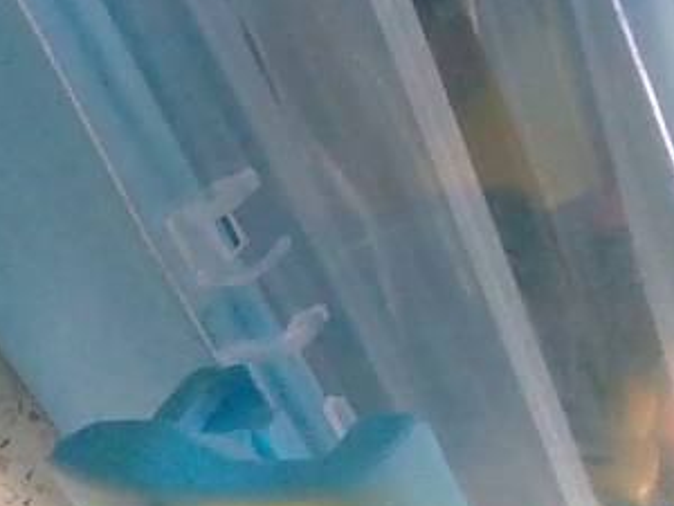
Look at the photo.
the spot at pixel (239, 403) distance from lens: 0.109m
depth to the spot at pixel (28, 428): 0.161m
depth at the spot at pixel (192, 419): 0.106m
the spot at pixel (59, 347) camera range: 0.145m
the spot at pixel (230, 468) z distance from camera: 0.094m
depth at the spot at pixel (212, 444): 0.105m
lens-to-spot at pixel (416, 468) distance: 0.090m
